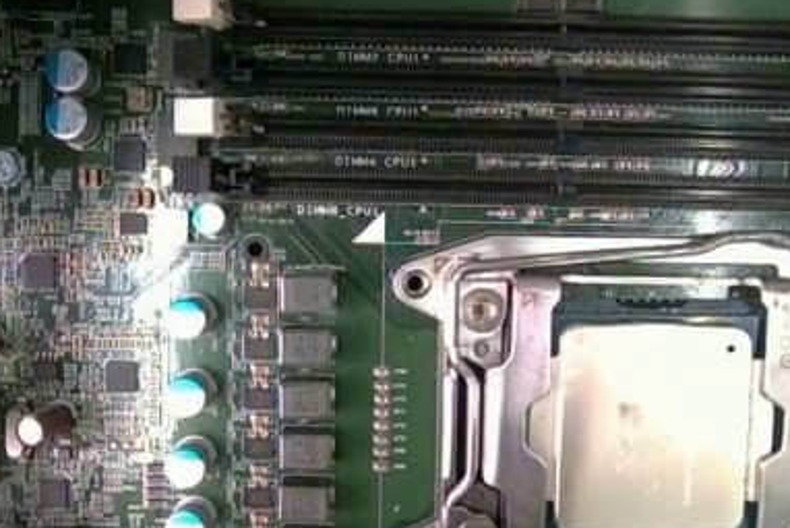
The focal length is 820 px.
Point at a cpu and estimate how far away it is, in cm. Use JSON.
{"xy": [654, 421], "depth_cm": 16.2}
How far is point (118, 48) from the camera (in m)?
0.163
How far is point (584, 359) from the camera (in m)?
0.162
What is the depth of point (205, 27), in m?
0.152
